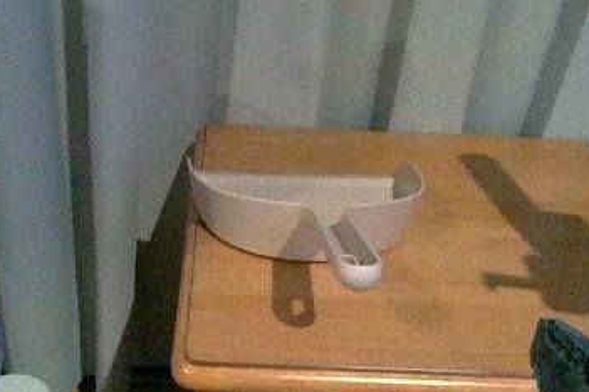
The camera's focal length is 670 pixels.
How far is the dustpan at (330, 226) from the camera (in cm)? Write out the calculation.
Real size ≈ 17.8 cm
Edges: (206, 225), (406, 227)
Size in the image = sqrt((406 - 206)^2 + (227 - 225)^2) = 200 px
Distance from the camera = focal length * real size / size in the image = 670 * 17.8 / 200 = 59.6 cm
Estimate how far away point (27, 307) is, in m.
0.89
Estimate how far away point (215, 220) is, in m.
0.60
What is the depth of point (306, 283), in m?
0.57
